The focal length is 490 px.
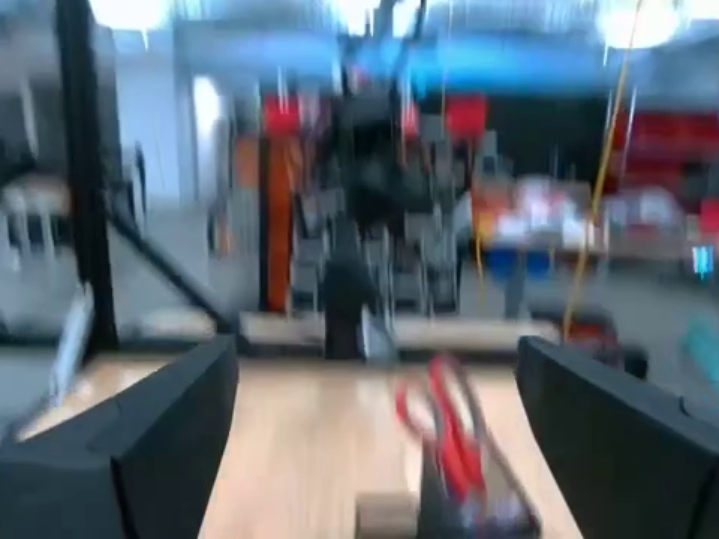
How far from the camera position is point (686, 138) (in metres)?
3.573

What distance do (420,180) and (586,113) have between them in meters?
3.803

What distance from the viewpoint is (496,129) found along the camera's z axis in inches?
149.47

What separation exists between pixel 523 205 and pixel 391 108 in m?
2.268

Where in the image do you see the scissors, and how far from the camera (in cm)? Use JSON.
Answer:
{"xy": [447, 427], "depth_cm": 36.5}

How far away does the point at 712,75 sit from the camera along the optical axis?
3.715 m

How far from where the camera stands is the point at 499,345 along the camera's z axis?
773 mm

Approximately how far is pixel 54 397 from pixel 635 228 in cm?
252.1

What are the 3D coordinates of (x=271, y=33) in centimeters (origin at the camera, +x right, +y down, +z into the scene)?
(-69.0, -184.2, 372.5)

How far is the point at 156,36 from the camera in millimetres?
3853

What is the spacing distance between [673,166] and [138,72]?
422.5 centimetres

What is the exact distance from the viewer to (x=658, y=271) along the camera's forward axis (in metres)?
4.011

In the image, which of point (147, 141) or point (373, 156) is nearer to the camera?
point (373, 156)

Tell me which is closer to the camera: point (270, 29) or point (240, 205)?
point (240, 205)

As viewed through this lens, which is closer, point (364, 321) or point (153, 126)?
point (364, 321)

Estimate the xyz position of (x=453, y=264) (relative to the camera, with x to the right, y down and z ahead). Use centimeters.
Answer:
(43.0, -2.4, 229.0)

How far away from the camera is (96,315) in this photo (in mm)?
664

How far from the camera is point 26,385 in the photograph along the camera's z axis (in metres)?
0.602
